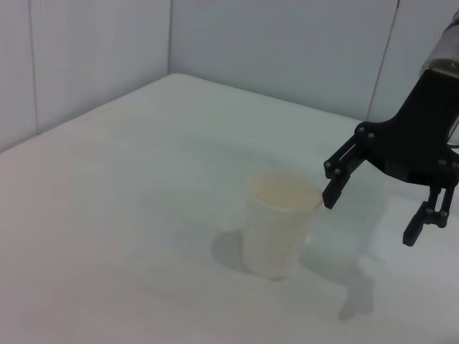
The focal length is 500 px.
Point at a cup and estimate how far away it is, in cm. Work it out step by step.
Position in the image: (284, 200)
Edges: (253, 272), (292, 174)
Size in the image = √((292 − 253)² + (272 − 174)²) = 105 px
Real size ≈ 10.0 cm
Depth = focal length × real size ÷ size in the image = 500 × 10.0 ÷ 105 = 47.6 cm
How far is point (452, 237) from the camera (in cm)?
59.8
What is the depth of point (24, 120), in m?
0.596
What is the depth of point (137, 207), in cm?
52.7
